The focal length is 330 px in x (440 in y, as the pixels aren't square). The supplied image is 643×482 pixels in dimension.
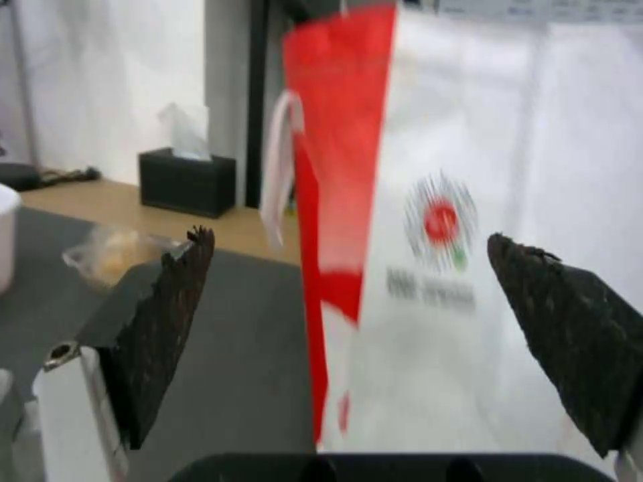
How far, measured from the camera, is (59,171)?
0.947 metres

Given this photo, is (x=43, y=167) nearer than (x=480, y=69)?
No

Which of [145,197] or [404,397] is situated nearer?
[404,397]

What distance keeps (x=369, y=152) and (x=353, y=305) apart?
0.263ft

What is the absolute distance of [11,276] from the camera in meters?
0.449

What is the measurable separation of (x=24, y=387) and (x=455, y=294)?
15.31 inches

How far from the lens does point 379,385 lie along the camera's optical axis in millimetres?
232

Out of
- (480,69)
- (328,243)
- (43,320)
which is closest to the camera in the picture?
(480,69)

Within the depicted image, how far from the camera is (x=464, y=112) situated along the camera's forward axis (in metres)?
0.201

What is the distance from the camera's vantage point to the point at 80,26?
849 mm

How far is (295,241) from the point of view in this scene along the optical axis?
71.1 cm

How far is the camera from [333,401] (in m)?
0.249

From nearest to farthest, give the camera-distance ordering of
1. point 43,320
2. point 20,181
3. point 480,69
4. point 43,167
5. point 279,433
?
point 480,69
point 279,433
point 43,320
point 20,181
point 43,167

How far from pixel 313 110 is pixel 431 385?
6.80 inches

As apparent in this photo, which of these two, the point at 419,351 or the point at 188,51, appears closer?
the point at 419,351

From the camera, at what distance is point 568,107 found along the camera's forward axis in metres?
0.190

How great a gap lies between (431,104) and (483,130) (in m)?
0.034

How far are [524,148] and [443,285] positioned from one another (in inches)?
3.13

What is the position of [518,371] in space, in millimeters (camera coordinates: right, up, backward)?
(129, -64, -214)

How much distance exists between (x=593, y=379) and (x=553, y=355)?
0.013 m

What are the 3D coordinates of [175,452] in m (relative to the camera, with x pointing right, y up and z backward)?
(-0.130, -0.139, -0.286)

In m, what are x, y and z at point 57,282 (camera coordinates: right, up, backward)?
(-0.382, -0.043, -0.464)

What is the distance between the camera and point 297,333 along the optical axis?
44.8 centimetres
